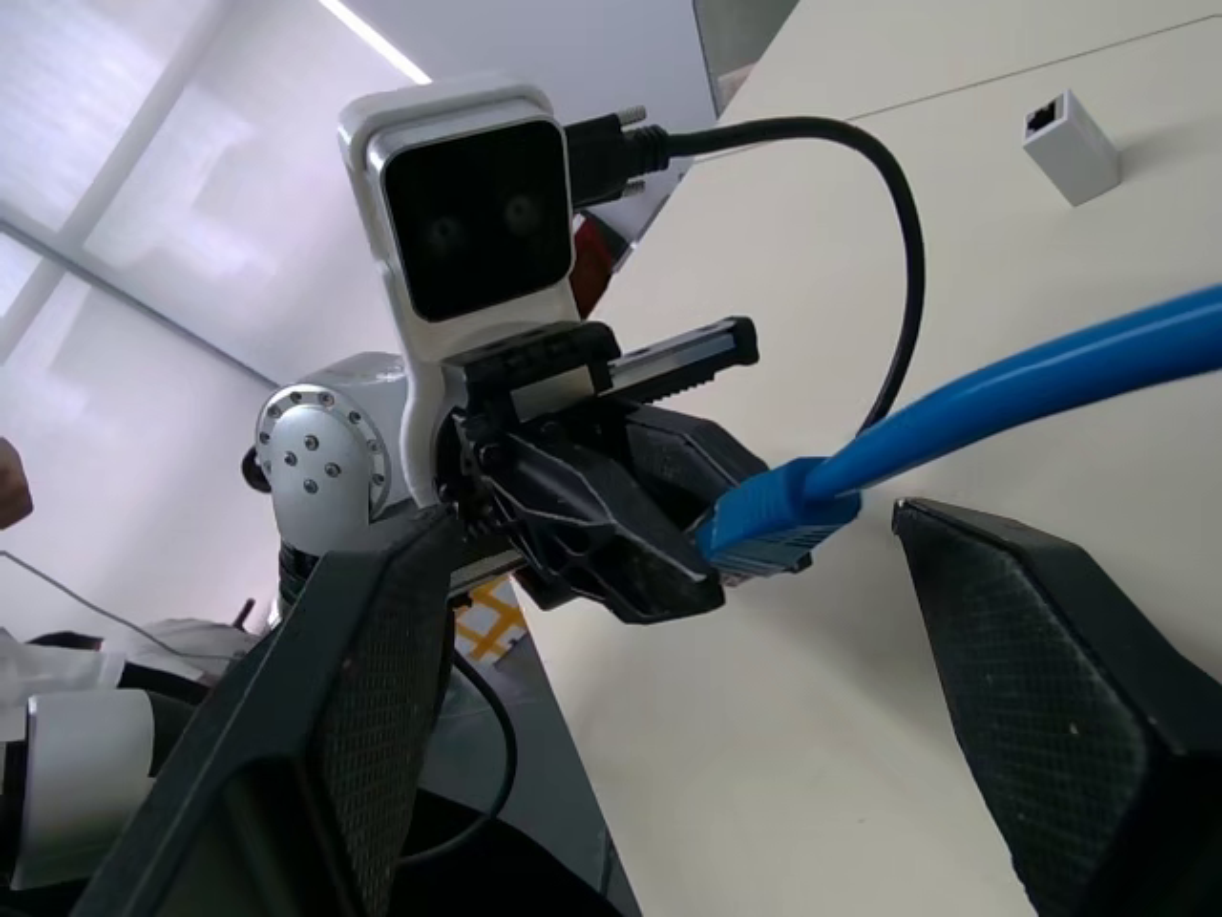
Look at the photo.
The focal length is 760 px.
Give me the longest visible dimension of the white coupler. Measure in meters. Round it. 0.04 m
